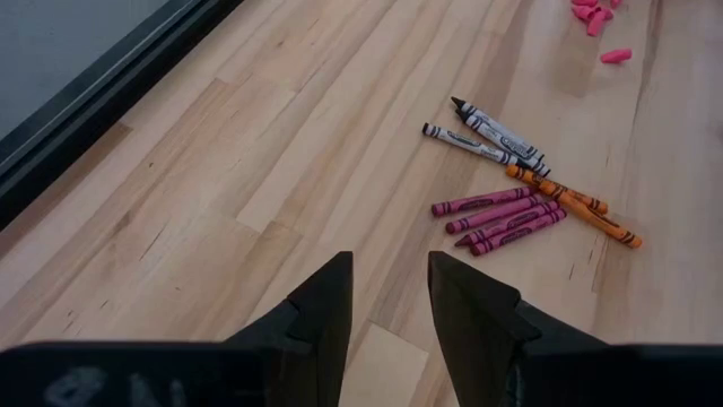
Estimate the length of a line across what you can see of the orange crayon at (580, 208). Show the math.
Actual size ≈ 8.4 cm
Edges: (541, 182), (638, 246)
Size in the image = sqrt((638 - 541)^2 + (246 - 182)^2) = 116 px
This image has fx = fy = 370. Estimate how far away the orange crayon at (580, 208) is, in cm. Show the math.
Distance from the camera = focal length * actual size / size in the image = 370 * 8.4 / 116 = 26.8 cm
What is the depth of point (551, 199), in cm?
28.6
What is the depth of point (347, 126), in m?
0.307
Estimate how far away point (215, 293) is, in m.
0.240
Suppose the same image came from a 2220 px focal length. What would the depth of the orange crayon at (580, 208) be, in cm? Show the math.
Distance from the camera = focal length * actual size / size in the image = 2220 * 8.4 / 116 = 160.8 cm
